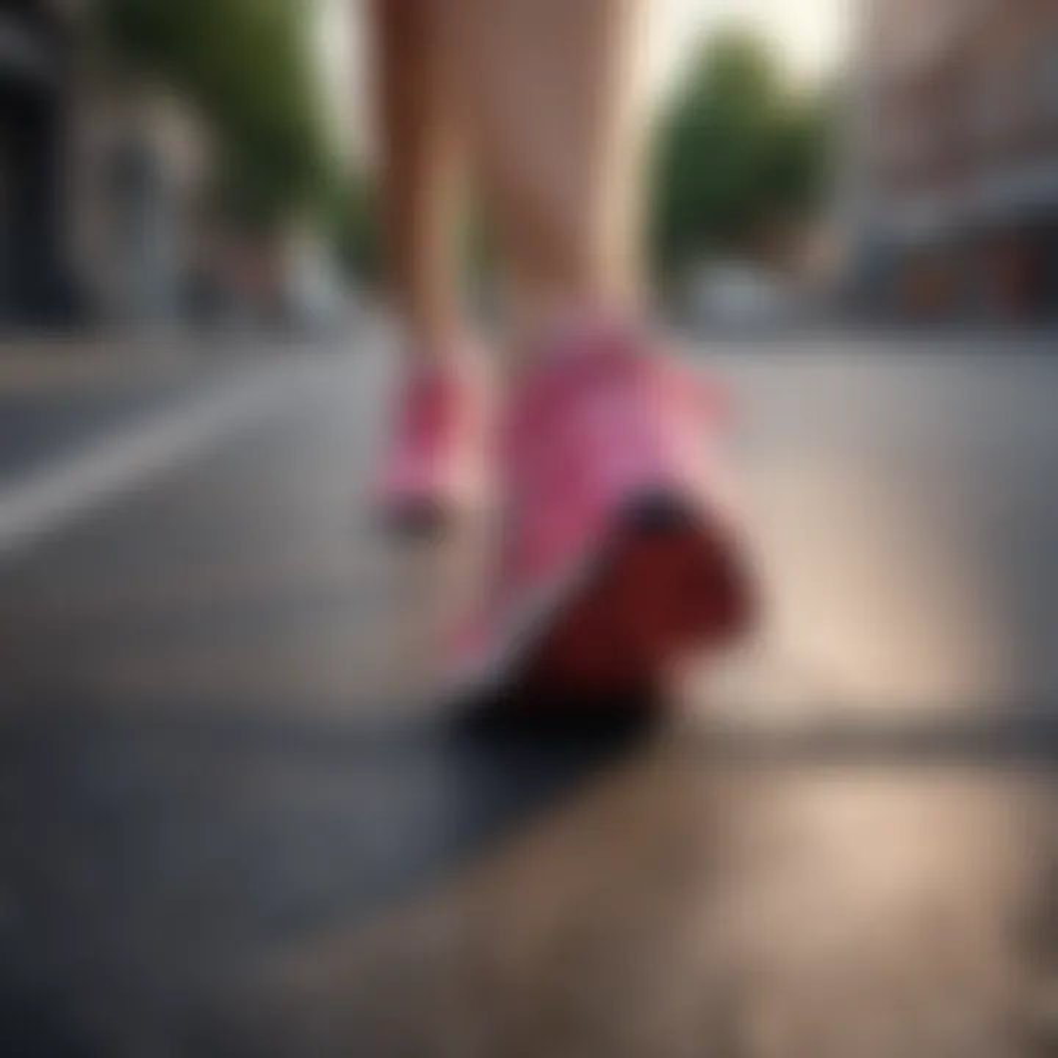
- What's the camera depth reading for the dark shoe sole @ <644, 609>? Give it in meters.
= 1.55
